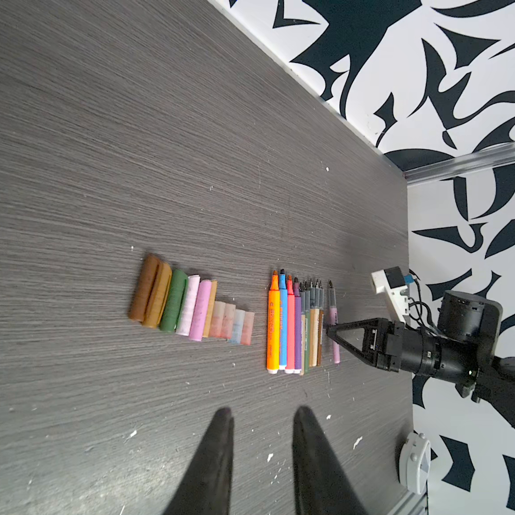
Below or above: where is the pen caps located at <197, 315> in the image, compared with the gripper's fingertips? The pen caps located at <197, 315> appears above the gripper's fingertips in the image.
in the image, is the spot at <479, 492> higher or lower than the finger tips The spot at <479, 492> is lower in the image.
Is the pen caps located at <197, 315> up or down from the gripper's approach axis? Move the gripper down.
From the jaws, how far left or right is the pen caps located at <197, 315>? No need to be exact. 6cm left, roughly.
